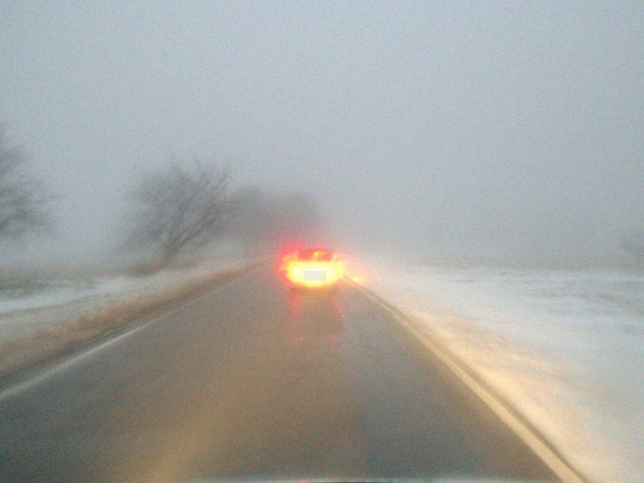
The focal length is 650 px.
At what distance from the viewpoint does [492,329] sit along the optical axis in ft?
40.8

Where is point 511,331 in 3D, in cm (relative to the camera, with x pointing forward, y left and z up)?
(1229, -362, -163)

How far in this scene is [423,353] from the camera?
29.3 ft

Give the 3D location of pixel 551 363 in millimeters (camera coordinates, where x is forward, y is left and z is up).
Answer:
(8565, -3064, -1552)

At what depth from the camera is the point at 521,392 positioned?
6.59 m

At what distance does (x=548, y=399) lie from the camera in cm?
629

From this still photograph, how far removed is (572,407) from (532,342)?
4937 mm

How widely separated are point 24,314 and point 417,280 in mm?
19188

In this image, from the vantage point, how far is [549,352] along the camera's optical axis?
9.42 meters

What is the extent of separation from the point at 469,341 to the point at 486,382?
3.07 m

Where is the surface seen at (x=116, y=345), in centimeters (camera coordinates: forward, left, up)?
(1002, 311, -150)

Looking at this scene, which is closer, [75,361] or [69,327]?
[75,361]

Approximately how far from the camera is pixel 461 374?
24.9ft

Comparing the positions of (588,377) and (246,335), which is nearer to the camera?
(588,377)

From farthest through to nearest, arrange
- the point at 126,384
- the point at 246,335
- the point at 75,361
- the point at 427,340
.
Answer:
1. the point at 246,335
2. the point at 427,340
3. the point at 75,361
4. the point at 126,384

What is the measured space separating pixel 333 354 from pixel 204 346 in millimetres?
2150

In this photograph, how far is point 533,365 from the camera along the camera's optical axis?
8299mm

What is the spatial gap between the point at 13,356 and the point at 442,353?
5.97 meters

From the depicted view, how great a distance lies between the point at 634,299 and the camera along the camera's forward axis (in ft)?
69.1

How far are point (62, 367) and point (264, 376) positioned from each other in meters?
2.76

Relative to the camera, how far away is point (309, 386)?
23.4 ft

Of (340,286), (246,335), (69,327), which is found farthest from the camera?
(340,286)

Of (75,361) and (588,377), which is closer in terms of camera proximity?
(588,377)
